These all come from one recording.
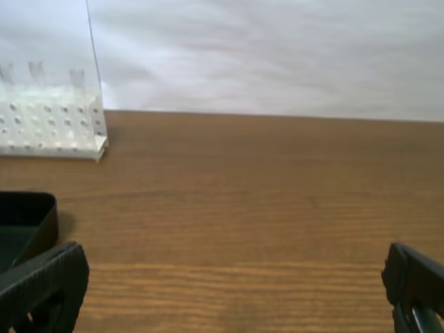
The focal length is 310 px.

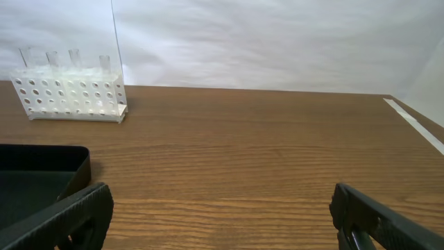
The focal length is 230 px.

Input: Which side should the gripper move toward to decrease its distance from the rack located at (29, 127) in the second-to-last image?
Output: left
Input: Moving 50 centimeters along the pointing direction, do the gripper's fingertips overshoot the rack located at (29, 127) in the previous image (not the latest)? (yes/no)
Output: yes
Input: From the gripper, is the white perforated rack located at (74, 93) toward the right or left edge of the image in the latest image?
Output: left
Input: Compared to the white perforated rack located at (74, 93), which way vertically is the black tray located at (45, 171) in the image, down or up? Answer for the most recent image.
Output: down
